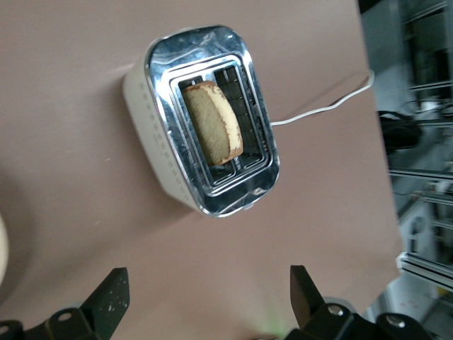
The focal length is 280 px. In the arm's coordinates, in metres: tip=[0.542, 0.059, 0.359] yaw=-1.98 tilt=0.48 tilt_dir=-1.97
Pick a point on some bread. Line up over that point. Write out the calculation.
Bread: pixel (214, 132)
Where the gripper would land: (125, 186)
Error right in the picture ≈ 0.083 m
Error up in the picture ≈ 0.087 m
Picture right, in the arm's axes = (cos(yaw), sin(yaw)) = (cos(-1.98), sin(-1.98)) = (-0.398, -0.917)
Picture up, in the arm's axes = (-sin(yaw), cos(yaw)) = (0.917, -0.398)
Move = error right × picture right + error up × picture up = 0.083 × (-0.398, -0.917) + 0.087 × (0.917, -0.398) = (0.047, -0.111) m
Goal = tip + move = (0.542, 0.059) + (0.047, -0.111) = (0.589, -0.052) m
Length of the move = √(0.047² + (-0.111)²) = 0.121 m
Already lined up (within 0.02 m)? 0.121 ≥ 0.02, so no
